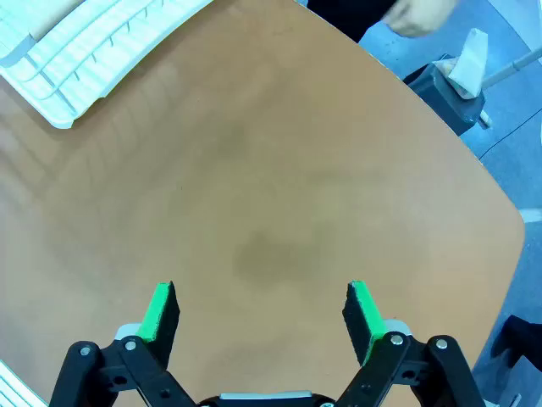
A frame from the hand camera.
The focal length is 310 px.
From this vantage point, how far off is pixel <64, 224> in cm?
Close to 26.0 cm.
From this vantage point, how far off is pixel <262, 277> in cm?
Close to 29.0 cm.
From this vantage point, how far off is pixel <55, 66> in cm?
Close to 26.6 cm.
From this vantage point, how far off is pixel <240, 259> in cm?
Close to 28.9 cm.
From this vantage point, how far off is pixel <505, 354> in cm?
Close to 125.6 cm.
From this vantage point, how far off is pixel <190, 259> in cm?
Close to 28.0 cm.
Depth estimate for pixel <51, 329>, please. Answer in cm.
24.2 cm, roughly.
